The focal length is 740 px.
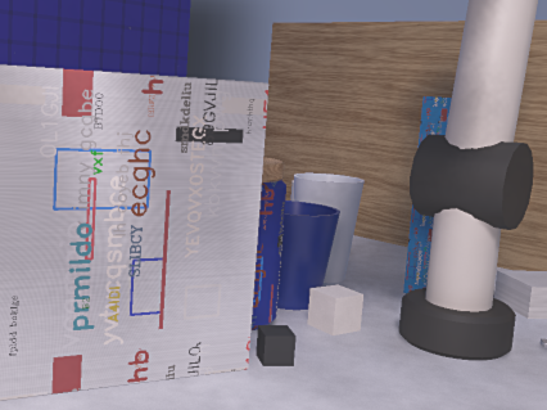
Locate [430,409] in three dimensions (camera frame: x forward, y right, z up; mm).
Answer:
(497, 102, -133)

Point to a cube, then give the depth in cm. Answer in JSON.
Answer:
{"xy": [275, 346], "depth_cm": 54.4}

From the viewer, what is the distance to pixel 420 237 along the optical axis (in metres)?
0.766

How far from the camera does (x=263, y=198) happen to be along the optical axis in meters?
0.597

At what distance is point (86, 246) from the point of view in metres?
0.458

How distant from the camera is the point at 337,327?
628 millimetres

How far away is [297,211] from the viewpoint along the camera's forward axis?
74.1cm

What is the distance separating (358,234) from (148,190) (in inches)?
28.77

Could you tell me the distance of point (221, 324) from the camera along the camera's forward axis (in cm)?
51.7

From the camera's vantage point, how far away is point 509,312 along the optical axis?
24.08 inches

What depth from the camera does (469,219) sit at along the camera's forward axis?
0.595 m

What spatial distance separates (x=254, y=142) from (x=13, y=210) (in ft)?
0.546

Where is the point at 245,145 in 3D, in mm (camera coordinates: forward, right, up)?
(502, -19, 40)
